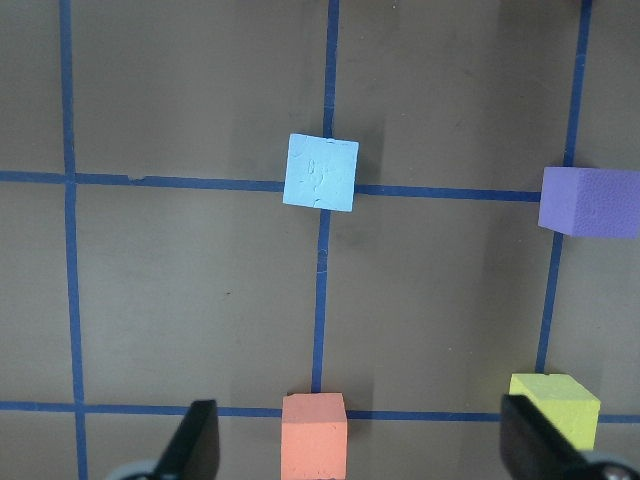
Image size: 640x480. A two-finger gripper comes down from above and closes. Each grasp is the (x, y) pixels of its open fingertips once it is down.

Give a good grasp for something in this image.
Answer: [[275, 166], [363, 178]]

